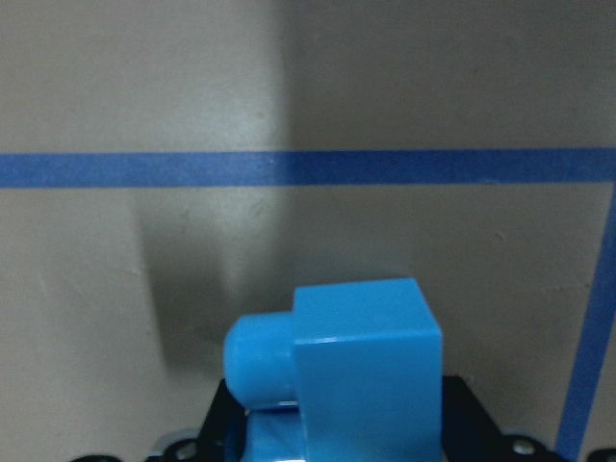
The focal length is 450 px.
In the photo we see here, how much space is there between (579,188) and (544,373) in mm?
64

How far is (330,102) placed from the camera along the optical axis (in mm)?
120

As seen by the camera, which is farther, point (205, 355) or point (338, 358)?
point (205, 355)

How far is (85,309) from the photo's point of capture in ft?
0.463

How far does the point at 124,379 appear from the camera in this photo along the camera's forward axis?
0.150 meters

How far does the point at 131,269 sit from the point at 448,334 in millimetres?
102

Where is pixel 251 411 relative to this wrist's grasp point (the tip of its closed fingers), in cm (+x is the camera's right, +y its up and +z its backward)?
(-3.0, 0.5, 2.9)

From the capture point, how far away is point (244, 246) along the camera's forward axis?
0.134m

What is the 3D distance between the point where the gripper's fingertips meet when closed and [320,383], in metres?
0.053

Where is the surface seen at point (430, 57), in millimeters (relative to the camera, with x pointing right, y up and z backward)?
(31, 46, -116)

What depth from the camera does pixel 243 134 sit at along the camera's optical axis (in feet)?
0.404

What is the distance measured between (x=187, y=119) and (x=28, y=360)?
0.323 ft

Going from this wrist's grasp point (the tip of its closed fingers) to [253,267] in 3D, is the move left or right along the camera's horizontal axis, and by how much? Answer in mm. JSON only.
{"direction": "left", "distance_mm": 30}

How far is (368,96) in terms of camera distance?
0.393ft

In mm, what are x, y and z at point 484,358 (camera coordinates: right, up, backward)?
(58, -42, -148)

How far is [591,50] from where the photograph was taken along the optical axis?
11.6 centimetres

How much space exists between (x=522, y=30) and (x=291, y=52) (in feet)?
0.196

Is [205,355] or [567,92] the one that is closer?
[567,92]

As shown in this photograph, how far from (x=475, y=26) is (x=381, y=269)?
0.234ft

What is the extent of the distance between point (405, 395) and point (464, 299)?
0.138 ft

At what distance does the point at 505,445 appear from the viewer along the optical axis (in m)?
0.108

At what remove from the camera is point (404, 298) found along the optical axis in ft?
0.401

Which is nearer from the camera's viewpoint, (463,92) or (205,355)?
(463,92)

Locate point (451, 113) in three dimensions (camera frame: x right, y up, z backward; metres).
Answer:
(0.038, 0.033, -0.121)
